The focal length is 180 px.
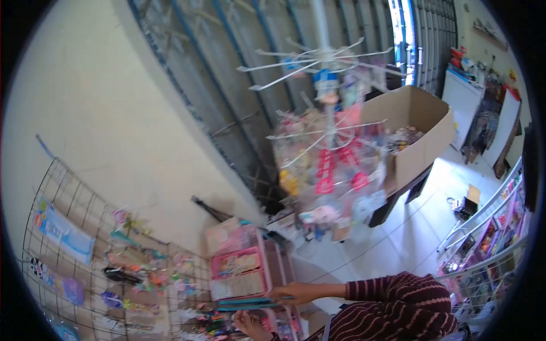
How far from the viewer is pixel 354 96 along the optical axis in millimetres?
331

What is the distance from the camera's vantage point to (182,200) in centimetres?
83.9

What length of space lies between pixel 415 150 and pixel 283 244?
111.6cm

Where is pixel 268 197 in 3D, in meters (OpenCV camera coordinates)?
(-0.006, 0.226, 1.285)

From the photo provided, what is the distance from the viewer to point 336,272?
100.5 cm

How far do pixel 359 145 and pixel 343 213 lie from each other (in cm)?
20.9

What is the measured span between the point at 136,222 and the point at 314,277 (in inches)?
44.70

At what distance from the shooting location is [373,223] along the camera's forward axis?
110.9 cm

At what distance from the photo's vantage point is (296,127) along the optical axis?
585 mm

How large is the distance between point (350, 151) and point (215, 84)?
58.9 centimetres

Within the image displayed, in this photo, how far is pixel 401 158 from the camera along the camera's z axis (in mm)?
494

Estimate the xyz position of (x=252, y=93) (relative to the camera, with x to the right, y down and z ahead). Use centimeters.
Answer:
(-8.0, -34.8, 78.5)

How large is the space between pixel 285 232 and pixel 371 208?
886 millimetres

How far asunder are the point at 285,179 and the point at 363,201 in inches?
9.74

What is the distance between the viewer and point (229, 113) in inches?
30.63

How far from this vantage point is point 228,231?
763mm

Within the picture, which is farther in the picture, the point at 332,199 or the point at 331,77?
the point at 332,199

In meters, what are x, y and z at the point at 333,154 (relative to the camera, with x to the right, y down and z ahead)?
(0.184, -0.035, 0.483)

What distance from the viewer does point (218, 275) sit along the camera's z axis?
0.687 meters
